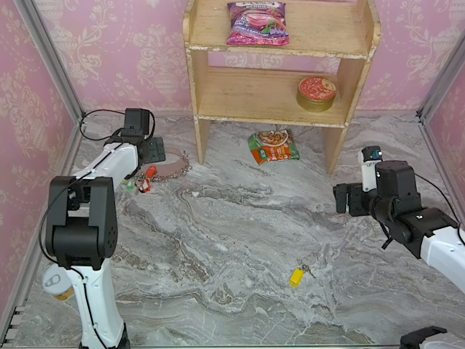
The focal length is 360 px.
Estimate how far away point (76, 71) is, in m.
1.154
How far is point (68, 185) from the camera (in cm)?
57.6
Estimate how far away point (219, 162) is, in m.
1.102
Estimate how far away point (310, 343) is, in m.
0.786
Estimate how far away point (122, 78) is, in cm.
116.8
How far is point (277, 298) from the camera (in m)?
0.845
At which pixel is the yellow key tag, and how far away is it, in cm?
(297, 276), 87.7 cm
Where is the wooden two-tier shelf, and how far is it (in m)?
(336, 40), 0.781 m
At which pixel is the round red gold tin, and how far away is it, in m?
(314, 94), 0.929 m
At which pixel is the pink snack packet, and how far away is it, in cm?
(256, 23), 76.9 cm
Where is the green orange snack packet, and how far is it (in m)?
(265, 145), 1.128 m
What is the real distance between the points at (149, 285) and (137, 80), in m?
0.640
